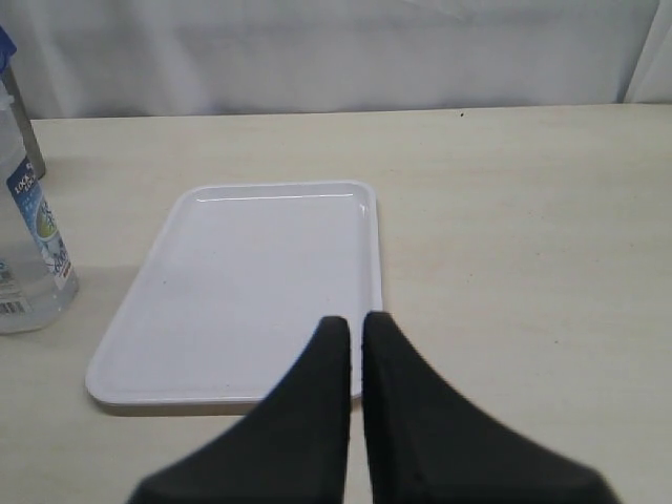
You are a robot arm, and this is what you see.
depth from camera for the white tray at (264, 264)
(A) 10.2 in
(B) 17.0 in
(B)
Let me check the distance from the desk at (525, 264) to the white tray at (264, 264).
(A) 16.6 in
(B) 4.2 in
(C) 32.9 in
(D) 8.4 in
(D)
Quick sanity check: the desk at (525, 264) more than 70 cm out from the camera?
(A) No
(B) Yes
(A)
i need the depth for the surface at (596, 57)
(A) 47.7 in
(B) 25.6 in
(B)
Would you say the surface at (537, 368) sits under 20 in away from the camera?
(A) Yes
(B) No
(A)
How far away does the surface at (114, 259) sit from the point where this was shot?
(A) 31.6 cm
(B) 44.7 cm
(B)
